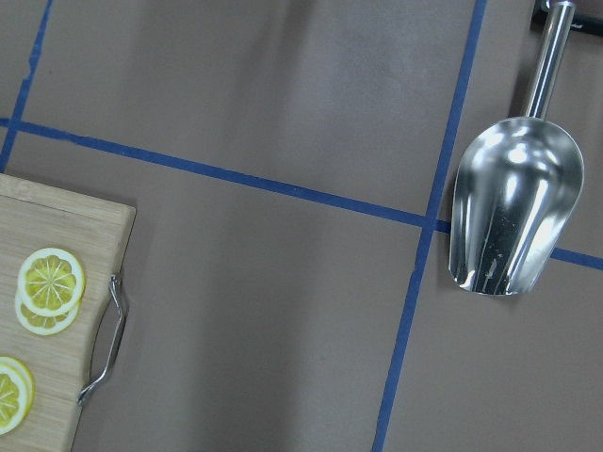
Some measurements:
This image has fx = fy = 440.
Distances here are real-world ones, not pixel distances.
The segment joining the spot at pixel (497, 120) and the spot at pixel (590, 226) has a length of 12.1 cm.
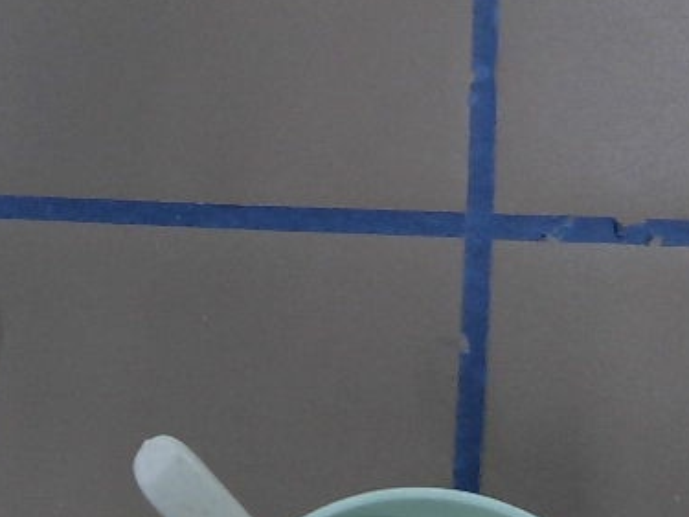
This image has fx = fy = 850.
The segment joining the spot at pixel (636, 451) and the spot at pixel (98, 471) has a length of 18.7 cm.
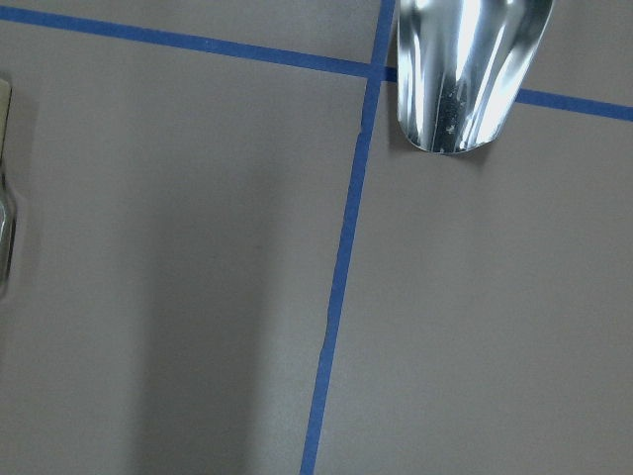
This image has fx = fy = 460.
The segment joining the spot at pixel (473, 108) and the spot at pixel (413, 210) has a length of 7.8 cm.
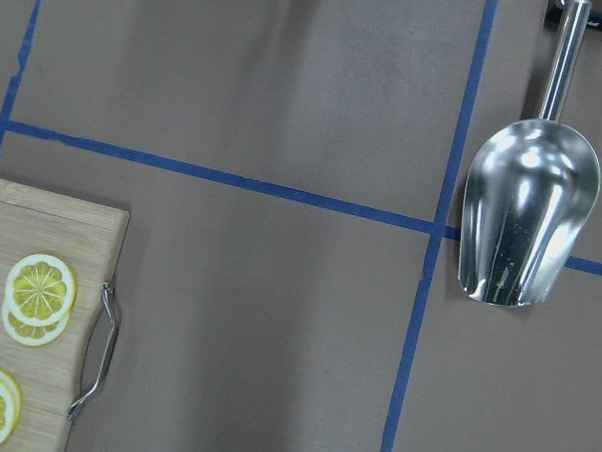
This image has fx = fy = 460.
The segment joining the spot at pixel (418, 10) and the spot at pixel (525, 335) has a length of 29.1 cm.
